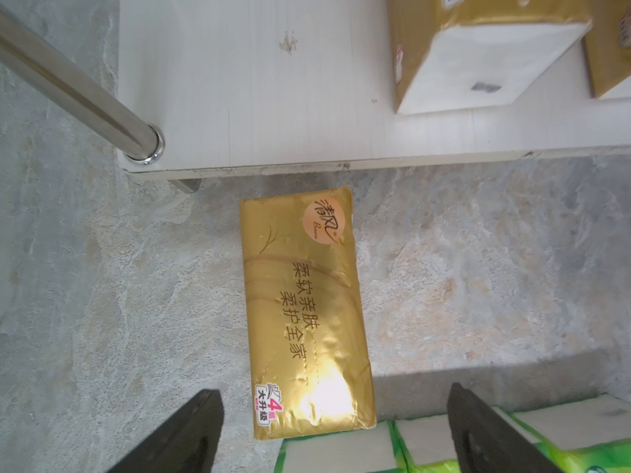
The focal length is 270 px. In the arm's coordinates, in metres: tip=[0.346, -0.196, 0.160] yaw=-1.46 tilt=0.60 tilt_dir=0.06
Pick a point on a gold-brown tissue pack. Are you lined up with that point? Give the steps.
Gold-brown tissue pack: at (308, 345)
Where the gripper would land, going straight down: (333, 342)
Error right in the picture ≈ -0.016 m
Error up in the picture ≈ -0.002 m
Picture right, in the arm's axes = (cos(yaw), sin(yaw)) = (cos(-1.46), sin(-1.46)) = (0.111, -0.994)
Picture up, in the arm's axes = (-sin(yaw), cos(yaw)) = (0.994, 0.111)
Move = error right × picture right + error up × picture up = -0.016 × (0.111, -0.994) + (-0.002) × (0.994, 0.111) = (-0.004, 0.016) m
New position = tip + move = (0.346, -0.196) + (-0.004, 0.016) = (0.342, -0.180) m
Length of the move = √((-0.004)² + 0.016²) = 0.016 m
Lined up (within 0.02 m)? 0.016 < 0.02, so yes
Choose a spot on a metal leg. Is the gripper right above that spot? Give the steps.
Metal leg: at (187, 186)
Where the gripper would land, going straight down: (333, 342)
Error right in the picture ≈ -0.133 m
Error up in the picture ≈ 0.120 m
Picture right, in the arm's axes = (cos(yaw), sin(yaw)) = (cos(-1.46), sin(-1.46)) = (0.111, -0.994)
Picture up, in the arm's axes = (-sin(yaw), cos(yaw)) = (0.994, 0.111)
Move = error right × picture right + error up × picture up = -0.133 × (0.111, -0.994) + 0.120 × (0.994, 0.111) = (0.105, 0.146) m
New position = tip + move = (0.346, -0.196) + (0.105, 0.146) = (0.451, -0.050) m
Length of the move = √(0.105² + 0.146²) = 0.180 m
Lined up (within 0.02 m)? 0.180 ≥ 0.02, so no
